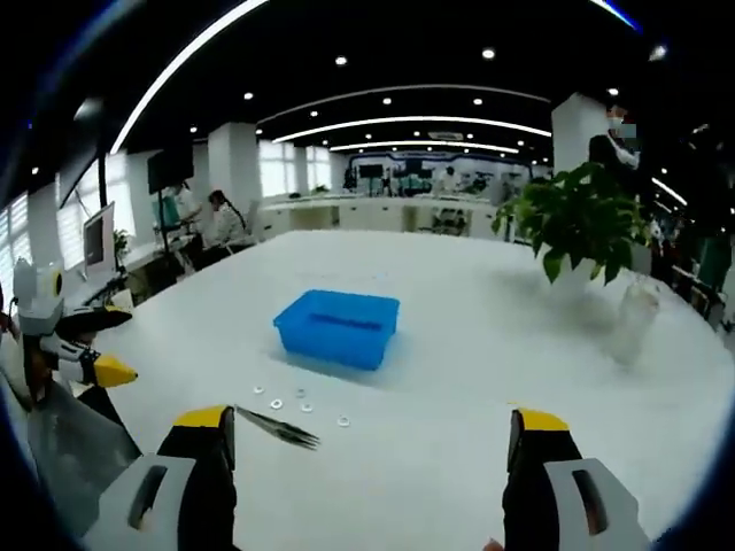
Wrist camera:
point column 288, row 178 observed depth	4871mm
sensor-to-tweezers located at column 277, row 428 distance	227mm
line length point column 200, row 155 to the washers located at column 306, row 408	5142mm
